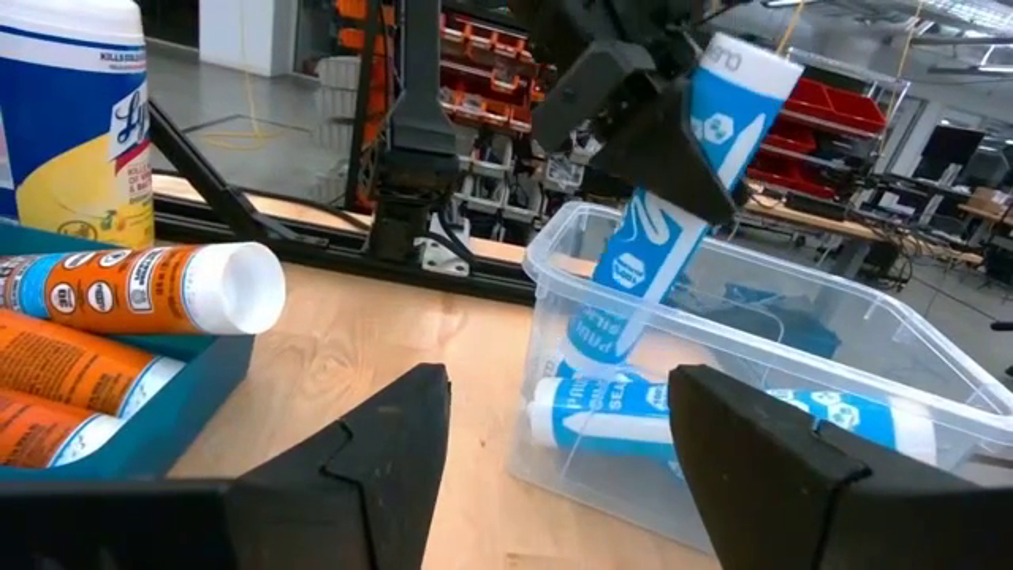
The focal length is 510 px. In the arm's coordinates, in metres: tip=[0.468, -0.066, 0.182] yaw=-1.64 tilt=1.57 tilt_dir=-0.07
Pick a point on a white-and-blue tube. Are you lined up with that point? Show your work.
White-and-blue tube: at (646, 246)
Spot straight below the gripper: below the picture
Error right in the picture ≈ 0.062 m
Error up in the picture ≈ 0.162 m
Picture right, in the arm's axes = (cos(yaw), sin(yaw)) = (cos(-1.64), sin(-1.64)) = (-0.069, -0.998)
Picture up, in the arm's axes = (-sin(yaw), cos(yaw)) = (0.998, -0.069)
Move = error right × picture right + error up × picture up = 0.062 × (-0.069, -0.998) + 0.162 × (0.998, -0.069) = (0.157, -0.073) m
New position = tip + move = (0.468, -0.066) + (0.157, -0.073) = (0.625, -0.139) m
Length of the move = √(0.157² + (-0.073)²) = 0.173 m
Lined up (within 0.02 m)? 0.173 ≥ 0.02, so no
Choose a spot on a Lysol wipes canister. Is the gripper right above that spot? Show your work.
Lysol wipes canister: at (72, 117)
Spot straight below the gripper: below the picture
Error right in the picture ≈ -0.333 m
Error up in the picture ≈ 0.291 m
Picture right, in the arm's axes = (cos(yaw), sin(yaw)) = (cos(-1.64), sin(-1.64)) = (-0.069, -0.998)
Picture up, in the arm's axes = (-sin(yaw), cos(yaw)) = (0.998, -0.069)
Move = error right × picture right + error up × picture up = -0.333 × (-0.069, -0.998) + 0.291 × (0.998, -0.069) = (0.313, 0.312) m
New position = tip + move = (0.468, -0.066) + (0.313, 0.312) = (0.781, 0.246) m
Length of the move = √(0.313² + 0.312²) = 0.442 m
Lined up (within 0.02 m)? 0.442 ≥ 0.02, so no
